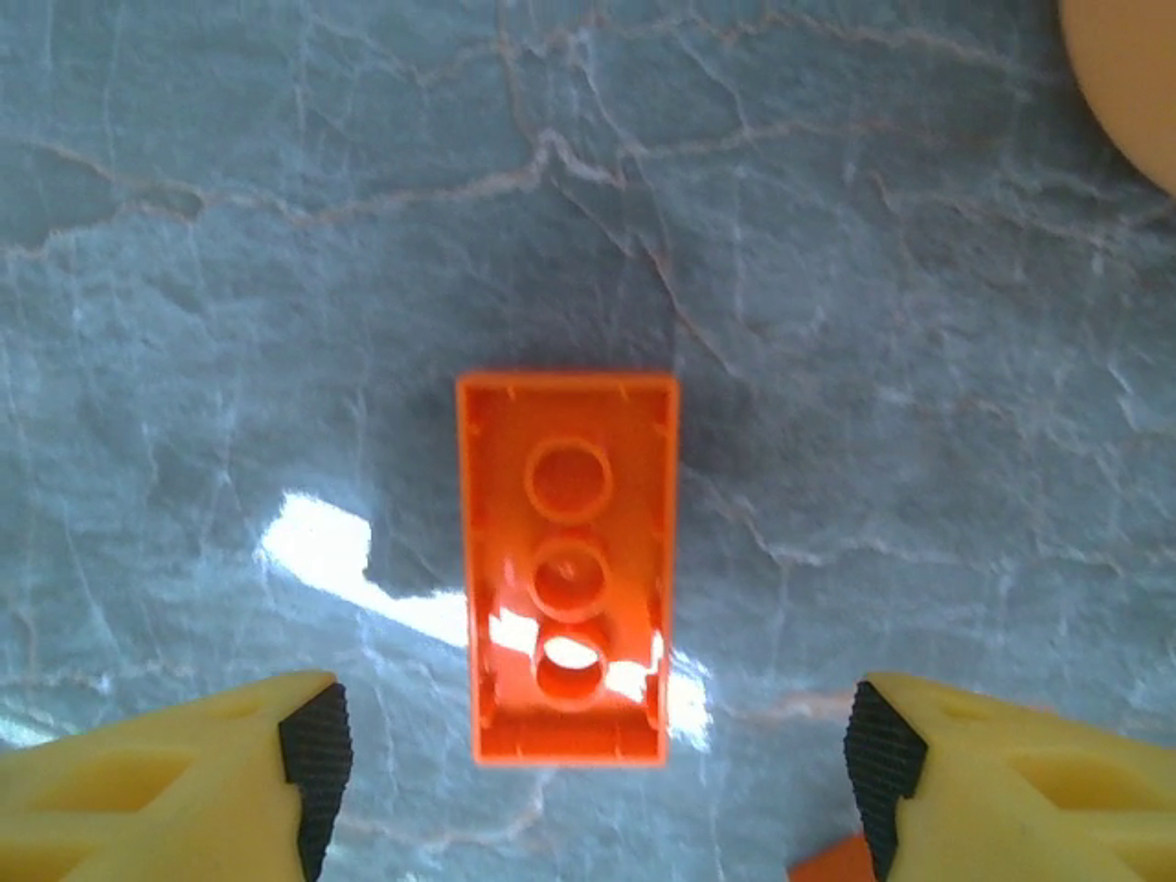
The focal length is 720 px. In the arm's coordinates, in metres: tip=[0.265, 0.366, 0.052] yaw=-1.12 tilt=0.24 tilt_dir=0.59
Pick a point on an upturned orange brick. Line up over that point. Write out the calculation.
Upturned orange brick: at (566, 566)
Where the gripper would land: (602, 630)
Offset right in the picture: about -0.006 m
Offset up in the picture: about 0.011 m
Picture right, in the arm's axes = (cos(yaw), sin(yaw)) = (cos(-1.12), sin(-1.12)) = (0.436, -0.900)
Picture up, in the arm's axes = (-sin(yaw), cos(yaw)) = (0.900, 0.436)
Move = offset right * picture right + offset up * picture up = -0.006 * (0.436, -0.900) + 0.011 * (0.900, 0.436) = (0.007, 0.010) m
Goal = tip + move = (0.265, 0.366) + (0.007, 0.010) = (0.272, 0.376) m
Length of the move = sqrt(0.007^2 + 0.010^2) = 0.012 m
Already lined up (within 0.02 m)? 0.012 < 0.02, so yes
